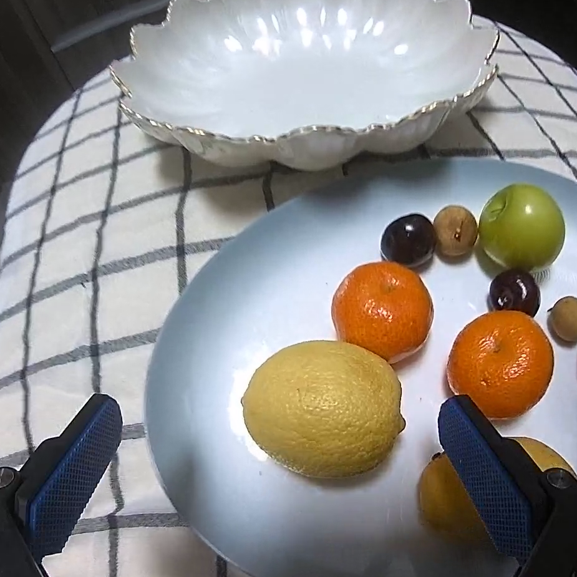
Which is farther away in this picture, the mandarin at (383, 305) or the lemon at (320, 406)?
The mandarin.
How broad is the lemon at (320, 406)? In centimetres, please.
Approx. 5.7 cm.
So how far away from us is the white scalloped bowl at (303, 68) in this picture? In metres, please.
Approx. 0.299 m.
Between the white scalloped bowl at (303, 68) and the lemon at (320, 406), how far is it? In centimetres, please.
Approx. 29.2 cm.
